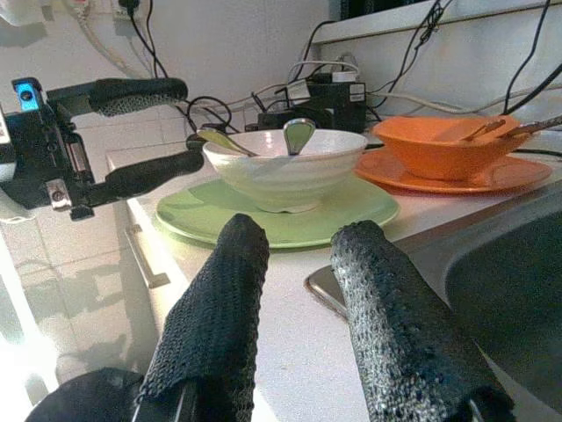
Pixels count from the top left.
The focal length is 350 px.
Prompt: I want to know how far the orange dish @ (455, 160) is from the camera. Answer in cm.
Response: Estimated at 38.0 cm.

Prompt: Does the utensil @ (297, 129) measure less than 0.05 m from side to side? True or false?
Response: true

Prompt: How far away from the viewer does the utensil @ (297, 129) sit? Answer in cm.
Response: Around 24.6 cm.

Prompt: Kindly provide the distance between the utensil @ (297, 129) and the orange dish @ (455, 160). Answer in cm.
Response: 22.3 cm

